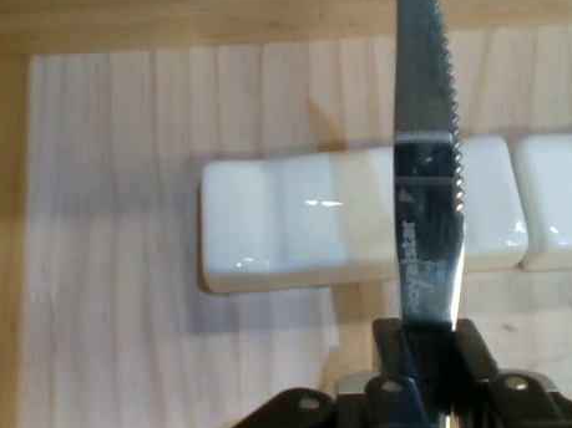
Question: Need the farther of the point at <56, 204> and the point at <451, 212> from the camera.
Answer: the point at <56, 204>

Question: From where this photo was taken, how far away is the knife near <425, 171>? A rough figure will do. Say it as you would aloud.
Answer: seventeen centimetres

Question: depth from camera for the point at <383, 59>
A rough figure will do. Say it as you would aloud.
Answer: twenty-nine centimetres

